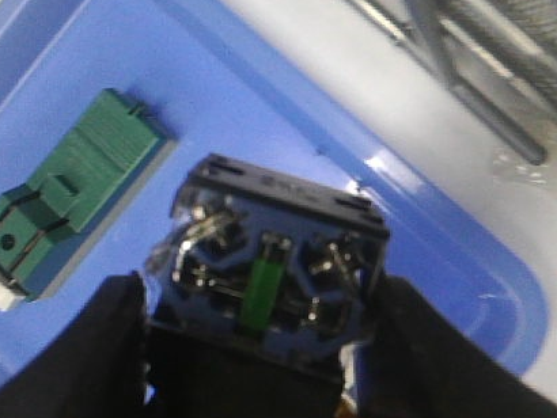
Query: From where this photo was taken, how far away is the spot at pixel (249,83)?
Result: 361 millimetres
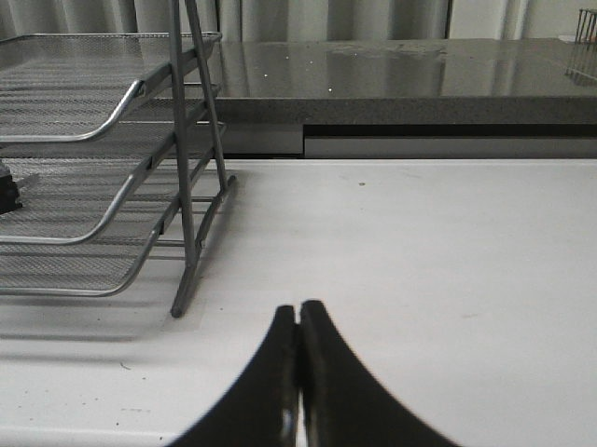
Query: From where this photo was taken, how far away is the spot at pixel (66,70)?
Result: 552 millimetres
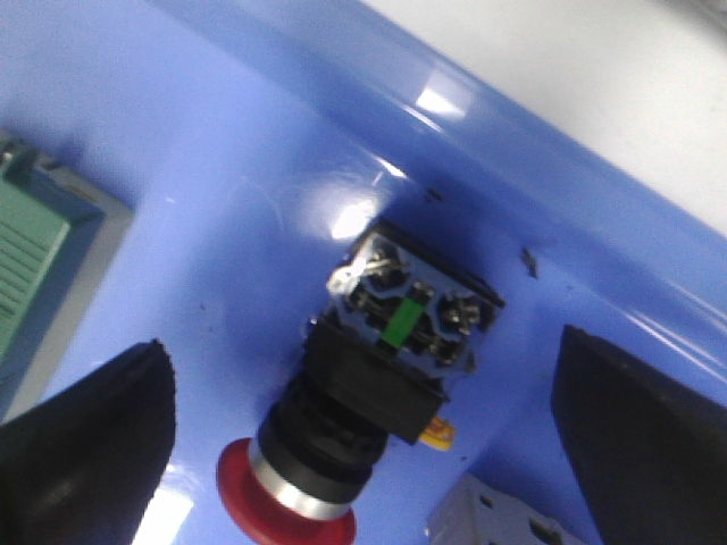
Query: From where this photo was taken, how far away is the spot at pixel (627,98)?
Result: 151 millimetres
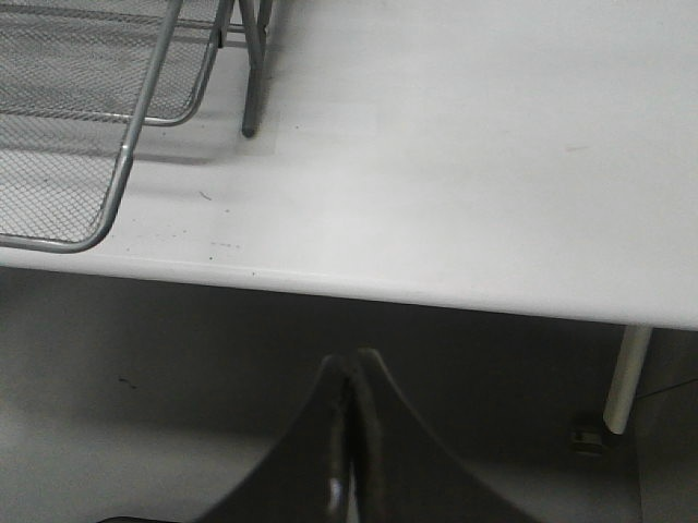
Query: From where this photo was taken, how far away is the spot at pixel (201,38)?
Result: 429 millimetres
